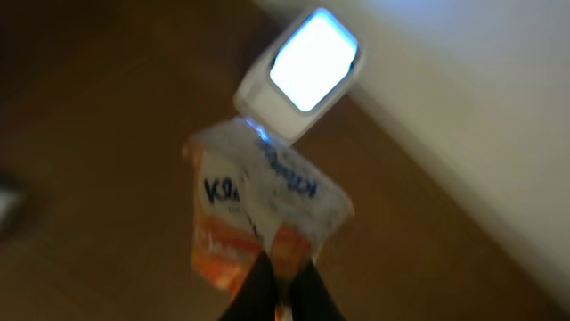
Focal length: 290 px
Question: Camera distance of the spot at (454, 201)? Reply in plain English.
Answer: In camera coordinates, the spot at (454, 201) has a depth of 442 mm.

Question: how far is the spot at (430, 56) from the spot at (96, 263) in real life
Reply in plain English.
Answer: The real-world distance between the spot at (96, 263) and the spot at (430, 56) is approximately 413 mm.

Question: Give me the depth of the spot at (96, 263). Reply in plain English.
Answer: From where the picture was taken, the spot at (96, 263) is about 285 mm away.

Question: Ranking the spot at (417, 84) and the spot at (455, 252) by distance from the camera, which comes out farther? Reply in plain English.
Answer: Between the spot at (417, 84) and the spot at (455, 252), the object deeper in the scene is the spot at (455, 252).

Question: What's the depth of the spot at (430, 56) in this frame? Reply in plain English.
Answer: The spot at (430, 56) appears at a camera distance of 318 mm.

